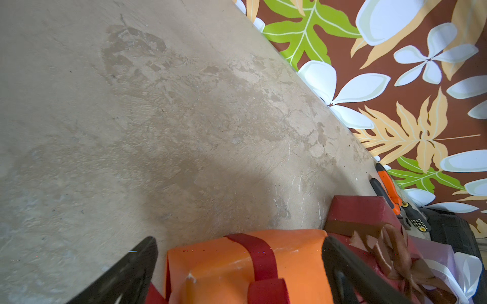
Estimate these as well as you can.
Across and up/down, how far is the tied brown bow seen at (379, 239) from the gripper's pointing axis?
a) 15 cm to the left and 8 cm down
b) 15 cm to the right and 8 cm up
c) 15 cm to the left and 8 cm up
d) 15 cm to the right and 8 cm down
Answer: d) 15 cm to the right and 8 cm down
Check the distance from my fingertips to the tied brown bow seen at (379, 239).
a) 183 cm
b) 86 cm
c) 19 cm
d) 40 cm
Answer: c) 19 cm
